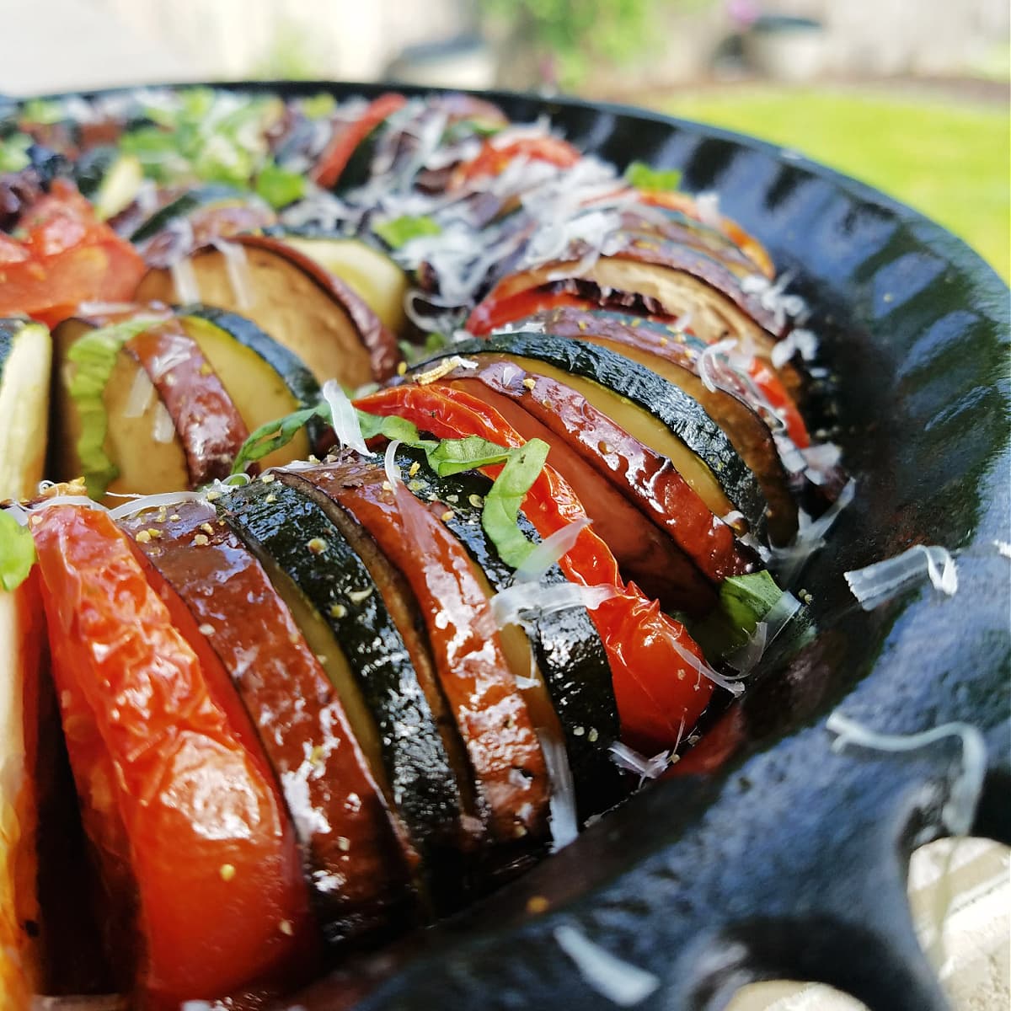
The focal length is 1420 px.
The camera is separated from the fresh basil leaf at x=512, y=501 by 16.4 centimetres.
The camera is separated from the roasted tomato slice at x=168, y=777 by 14.1 centimetres.
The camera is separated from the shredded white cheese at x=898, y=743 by 13.7 centimetres.
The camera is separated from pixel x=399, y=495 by 16.0 centimetres.
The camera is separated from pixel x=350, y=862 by 14.6 centimetres.
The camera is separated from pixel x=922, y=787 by 13.5 centimetres.
